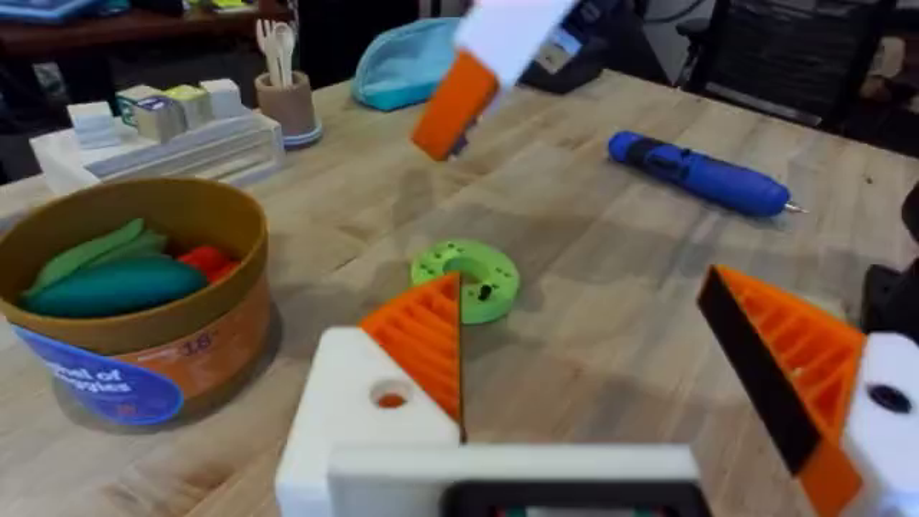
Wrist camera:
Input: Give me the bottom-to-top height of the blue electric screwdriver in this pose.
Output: Approximately 4.0 centimetres.
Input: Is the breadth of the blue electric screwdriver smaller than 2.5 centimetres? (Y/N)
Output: N.
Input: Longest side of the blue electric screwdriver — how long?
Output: Approximately 23.1 centimetres.
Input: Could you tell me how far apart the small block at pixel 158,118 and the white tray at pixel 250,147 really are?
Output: Approximately 8.8 centimetres.
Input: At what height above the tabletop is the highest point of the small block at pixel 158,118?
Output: Approximately 8.1 centimetres.
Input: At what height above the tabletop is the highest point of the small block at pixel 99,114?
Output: Approximately 8.0 centimetres.
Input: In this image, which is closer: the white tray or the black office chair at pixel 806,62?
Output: The white tray.
